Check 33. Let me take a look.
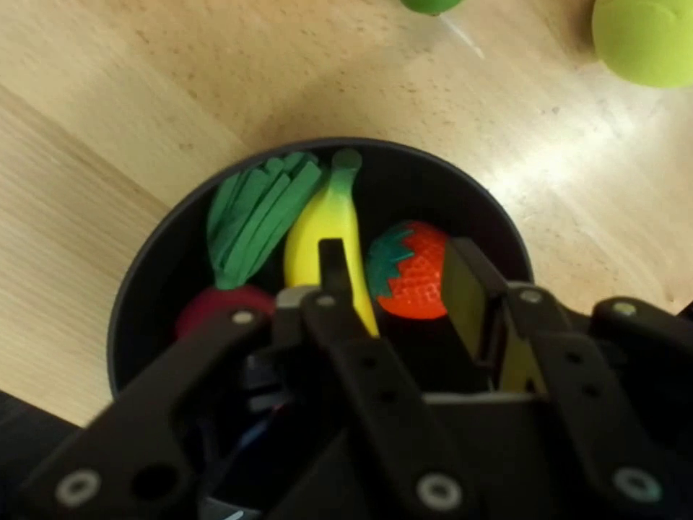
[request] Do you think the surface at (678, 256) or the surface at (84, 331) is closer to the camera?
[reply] The surface at (84, 331).
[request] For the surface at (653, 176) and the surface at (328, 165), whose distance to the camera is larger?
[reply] The surface at (653, 176).
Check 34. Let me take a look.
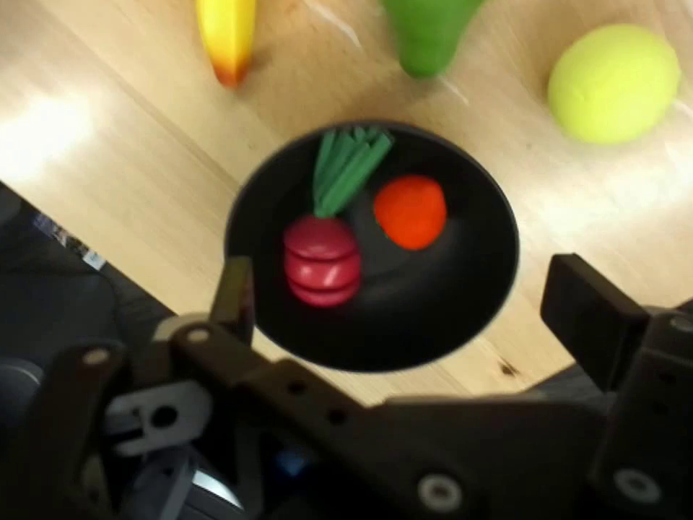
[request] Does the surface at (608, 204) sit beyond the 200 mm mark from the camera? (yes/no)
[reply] Yes.
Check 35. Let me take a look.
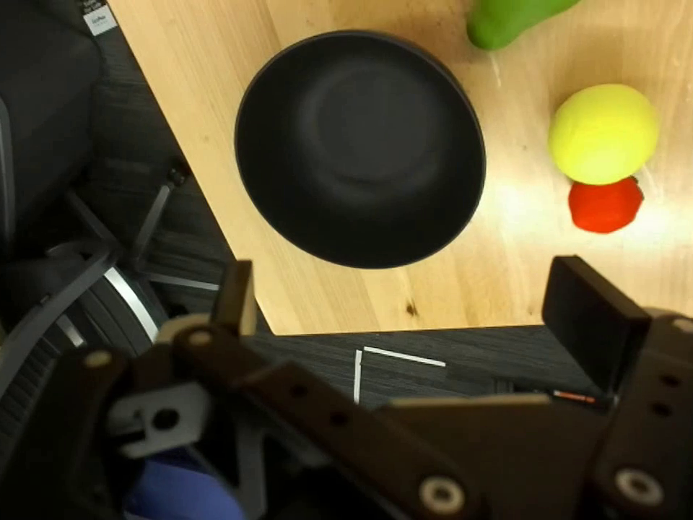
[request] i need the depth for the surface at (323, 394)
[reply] 86 mm.
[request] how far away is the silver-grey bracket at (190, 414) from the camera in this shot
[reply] 104 mm.
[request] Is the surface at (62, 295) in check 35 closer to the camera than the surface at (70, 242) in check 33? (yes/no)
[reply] No.
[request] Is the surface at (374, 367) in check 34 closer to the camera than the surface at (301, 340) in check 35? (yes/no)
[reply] Yes.
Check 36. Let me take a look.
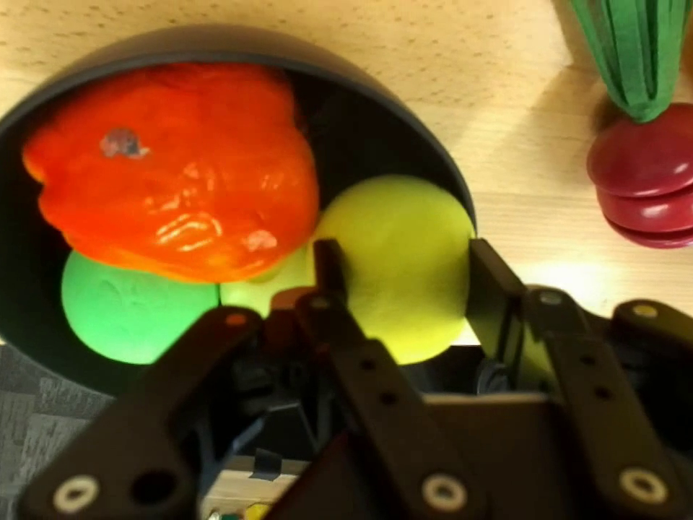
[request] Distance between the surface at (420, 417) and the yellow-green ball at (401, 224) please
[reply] 82 mm.
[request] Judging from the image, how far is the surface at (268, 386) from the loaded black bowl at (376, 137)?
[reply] 121 mm.
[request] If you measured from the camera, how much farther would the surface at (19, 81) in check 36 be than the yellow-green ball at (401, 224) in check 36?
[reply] 27 mm.
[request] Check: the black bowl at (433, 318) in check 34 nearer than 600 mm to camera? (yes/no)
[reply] Yes.
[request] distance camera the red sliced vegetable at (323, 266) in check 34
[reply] 332 mm.
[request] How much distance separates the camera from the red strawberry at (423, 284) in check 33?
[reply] 227 mm.
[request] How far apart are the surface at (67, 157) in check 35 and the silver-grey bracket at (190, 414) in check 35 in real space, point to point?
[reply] 1560 mm.
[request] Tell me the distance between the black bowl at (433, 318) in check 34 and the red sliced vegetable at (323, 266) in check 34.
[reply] 86 mm.
